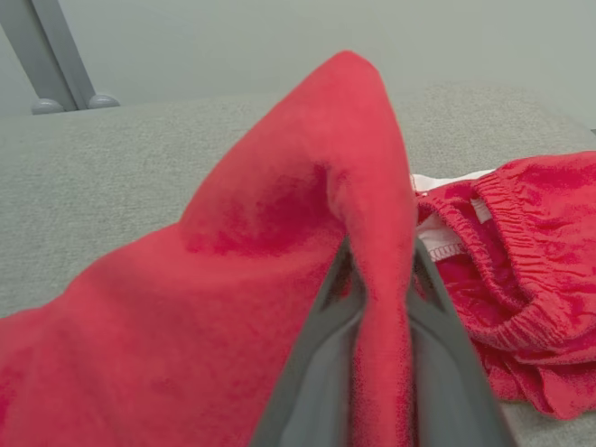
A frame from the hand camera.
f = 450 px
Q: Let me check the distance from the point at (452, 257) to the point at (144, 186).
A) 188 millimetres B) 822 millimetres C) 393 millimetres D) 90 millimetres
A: A)
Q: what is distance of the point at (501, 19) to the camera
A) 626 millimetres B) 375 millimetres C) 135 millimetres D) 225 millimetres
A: A)
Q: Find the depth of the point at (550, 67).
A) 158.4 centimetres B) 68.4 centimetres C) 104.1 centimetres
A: B)
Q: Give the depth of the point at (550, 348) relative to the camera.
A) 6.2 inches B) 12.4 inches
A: A)
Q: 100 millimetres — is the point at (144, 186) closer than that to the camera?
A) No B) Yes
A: A)
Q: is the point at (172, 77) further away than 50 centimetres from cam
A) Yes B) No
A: A)
